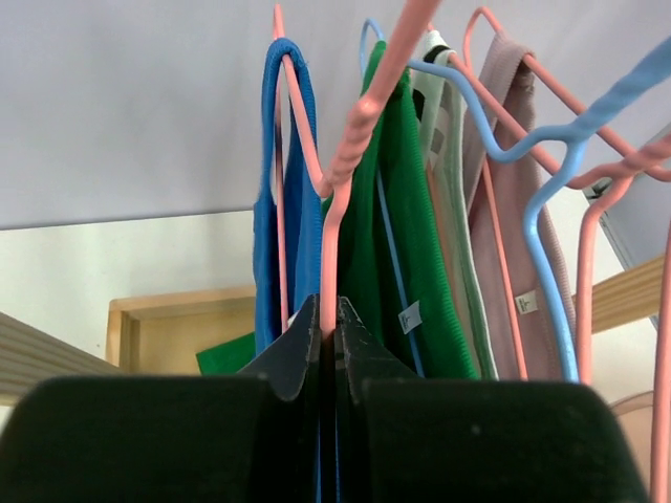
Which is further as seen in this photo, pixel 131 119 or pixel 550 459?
pixel 131 119

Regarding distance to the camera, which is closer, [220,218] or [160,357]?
[160,357]

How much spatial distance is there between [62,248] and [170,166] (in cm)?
21.0

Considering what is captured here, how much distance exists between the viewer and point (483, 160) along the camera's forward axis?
25.7 cm

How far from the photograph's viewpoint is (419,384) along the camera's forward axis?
3.4cm

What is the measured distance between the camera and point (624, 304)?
40.5cm

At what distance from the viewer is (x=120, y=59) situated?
0.377 m

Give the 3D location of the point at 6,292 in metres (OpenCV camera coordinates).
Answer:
(-0.437, 0.050, 0.535)

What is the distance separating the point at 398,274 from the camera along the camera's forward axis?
228 mm

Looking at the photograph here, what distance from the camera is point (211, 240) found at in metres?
0.616

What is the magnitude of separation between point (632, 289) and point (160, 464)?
1.554 ft

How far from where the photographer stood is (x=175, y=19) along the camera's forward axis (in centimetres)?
35.5

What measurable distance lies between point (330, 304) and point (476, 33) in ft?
1.398

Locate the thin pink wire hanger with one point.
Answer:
(362, 115)

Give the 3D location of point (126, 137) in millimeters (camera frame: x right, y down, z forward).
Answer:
(-242, -135, 466)

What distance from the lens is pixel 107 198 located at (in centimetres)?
55.7

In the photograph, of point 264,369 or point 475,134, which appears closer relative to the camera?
point 264,369

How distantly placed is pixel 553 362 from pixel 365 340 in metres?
0.163
